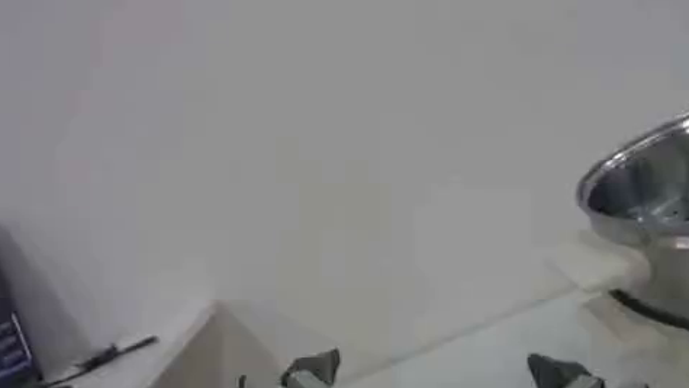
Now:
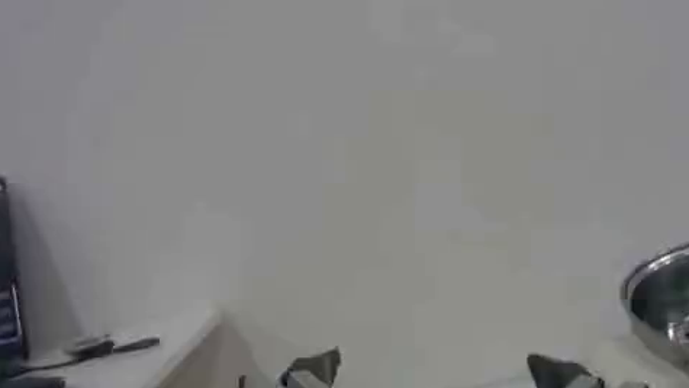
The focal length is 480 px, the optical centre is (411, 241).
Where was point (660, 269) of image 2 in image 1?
[617, 165]
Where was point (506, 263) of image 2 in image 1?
[482, 201]
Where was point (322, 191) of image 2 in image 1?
[287, 165]
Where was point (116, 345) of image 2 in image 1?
[119, 348]
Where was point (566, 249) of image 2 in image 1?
[538, 175]
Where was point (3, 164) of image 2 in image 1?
out of view
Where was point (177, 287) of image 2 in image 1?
[169, 286]
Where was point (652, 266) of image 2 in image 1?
[608, 164]
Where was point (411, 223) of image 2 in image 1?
[379, 179]
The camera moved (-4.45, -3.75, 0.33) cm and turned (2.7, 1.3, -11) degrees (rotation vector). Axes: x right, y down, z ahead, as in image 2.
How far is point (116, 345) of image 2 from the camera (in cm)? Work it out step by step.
Match in image 1: (119, 348)
Lens distortion: small
With the camera's turn undone = (119, 348) rotated by (-2.7, -1.3, 11) degrees = (83, 313)
Shift in x = 83 - 116 = -33 px
Pixels from centre = 83 - 411 = -328 px
Depth = (focal length * move right - pixels from centre * move ahead) / shift = (480 * (-4.45) - (-328) * 0.33) / (-33) = (-2136 - (-108.24)) / (-33) = -2027.76 / (-33) = 61.4 cm
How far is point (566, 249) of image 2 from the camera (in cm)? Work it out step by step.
Match in image 1: (538, 175)
Lens distortion: small
With the camera's turn undone = (538, 175) rotated by (-2.7, -1.3, 11) degrees = (534, 222)
Shift in x = 534 - 566 = -32 px
Pixels from centre = 534 - 411 = 123 px
Depth = (focal length * move right - pixels from centre * move ahead) / shift = (480 * (-4.45) - 123 * 0.33) / (-32) = (-2136 - 40.59) / (-32) = -2176.59 / (-32) = 68.0 cm
